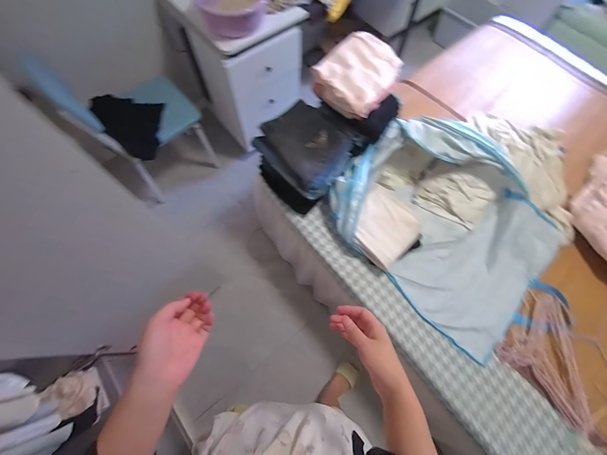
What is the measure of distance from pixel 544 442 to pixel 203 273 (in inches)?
57.09

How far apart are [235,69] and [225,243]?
83.8 cm

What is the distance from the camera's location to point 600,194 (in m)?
1.10

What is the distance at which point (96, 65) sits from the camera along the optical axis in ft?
3.76

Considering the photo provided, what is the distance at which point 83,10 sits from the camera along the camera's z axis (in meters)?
0.93

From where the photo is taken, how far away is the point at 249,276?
1.50 meters

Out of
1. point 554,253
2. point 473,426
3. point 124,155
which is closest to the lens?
point 473,426

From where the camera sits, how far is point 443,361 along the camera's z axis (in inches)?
35.90

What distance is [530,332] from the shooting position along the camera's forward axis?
97.0cm

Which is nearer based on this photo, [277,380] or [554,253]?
[554,253]

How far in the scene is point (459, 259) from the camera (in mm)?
1060

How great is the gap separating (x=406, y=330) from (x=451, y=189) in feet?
1.85

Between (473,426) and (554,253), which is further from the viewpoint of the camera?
(554,253)

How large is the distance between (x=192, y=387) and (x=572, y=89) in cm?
242.2

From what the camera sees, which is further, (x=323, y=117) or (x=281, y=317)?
(x=281, y=317)

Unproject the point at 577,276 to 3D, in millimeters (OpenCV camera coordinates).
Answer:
(1035, 187, 1037)

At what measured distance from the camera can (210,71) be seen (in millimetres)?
1483

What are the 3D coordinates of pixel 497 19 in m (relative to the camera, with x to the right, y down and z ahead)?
(1.116, -1.196, 1.582)

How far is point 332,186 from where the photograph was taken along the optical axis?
3.304 ft

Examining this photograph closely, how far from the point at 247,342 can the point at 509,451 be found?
3.636 ft

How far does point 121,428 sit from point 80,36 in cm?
128.1

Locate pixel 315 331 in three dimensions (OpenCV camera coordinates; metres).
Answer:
(0.064, 0.547, 1.436)

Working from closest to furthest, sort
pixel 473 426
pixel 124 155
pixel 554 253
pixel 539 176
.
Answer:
1. pixel 473 426
2. pixel 554 253
3. pixel 539 176
4. pixel 124 155
